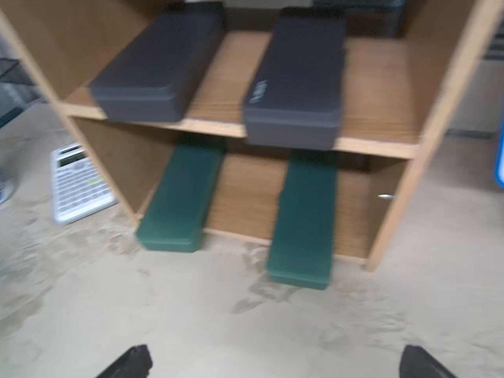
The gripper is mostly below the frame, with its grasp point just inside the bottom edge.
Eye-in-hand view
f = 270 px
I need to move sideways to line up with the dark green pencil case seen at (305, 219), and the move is 33 mm to the right.
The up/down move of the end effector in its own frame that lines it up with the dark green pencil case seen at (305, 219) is 59 mm down.
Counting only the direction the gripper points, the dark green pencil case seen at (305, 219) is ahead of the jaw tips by 219 mm.
